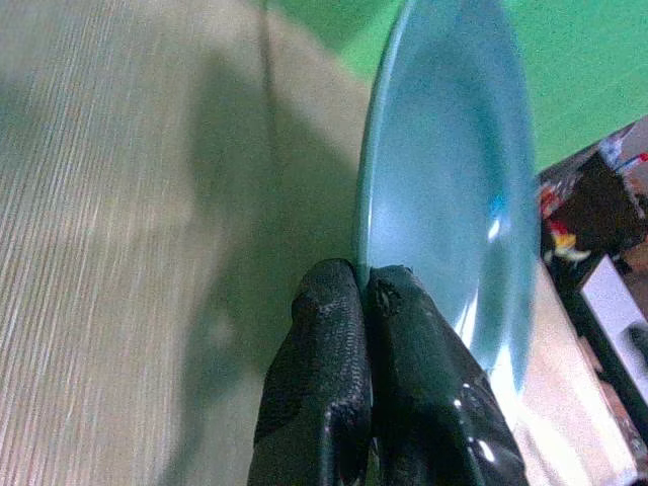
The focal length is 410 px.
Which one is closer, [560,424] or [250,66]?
[250,66]

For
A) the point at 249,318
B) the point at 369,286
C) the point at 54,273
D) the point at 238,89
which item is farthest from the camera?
the point at 238,89

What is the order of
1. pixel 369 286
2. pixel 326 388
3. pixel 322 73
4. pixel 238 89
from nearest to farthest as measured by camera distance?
pixel 326 388
pixel 369 286
pixel 238 89
pixel 322 73

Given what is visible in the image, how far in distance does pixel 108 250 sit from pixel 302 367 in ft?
0.285

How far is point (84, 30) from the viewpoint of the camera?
15.6 cm

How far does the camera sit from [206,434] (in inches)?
4.66

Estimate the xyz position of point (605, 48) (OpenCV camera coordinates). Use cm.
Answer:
(23.6, -16.5, 34.9)

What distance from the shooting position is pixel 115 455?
0.100m

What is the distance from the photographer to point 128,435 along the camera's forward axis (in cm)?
10.4

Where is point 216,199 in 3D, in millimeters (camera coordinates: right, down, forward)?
(-44, -17, 162)

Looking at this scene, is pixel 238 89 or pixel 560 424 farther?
pixel 560 424

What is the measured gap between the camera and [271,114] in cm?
21.5

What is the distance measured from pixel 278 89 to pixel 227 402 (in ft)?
0.563

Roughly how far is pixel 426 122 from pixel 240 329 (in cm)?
10.6

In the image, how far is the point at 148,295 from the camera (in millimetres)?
125

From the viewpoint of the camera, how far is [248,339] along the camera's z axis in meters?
0.143

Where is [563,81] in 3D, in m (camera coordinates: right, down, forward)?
(0.215, -0.146, 0.373)

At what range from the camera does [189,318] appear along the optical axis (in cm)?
13.2

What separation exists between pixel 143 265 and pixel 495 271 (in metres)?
0.179

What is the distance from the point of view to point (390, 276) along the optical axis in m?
0.083

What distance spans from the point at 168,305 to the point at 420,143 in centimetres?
11.0

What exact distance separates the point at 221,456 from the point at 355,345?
77 mm

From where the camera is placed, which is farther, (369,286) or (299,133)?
(299,133)
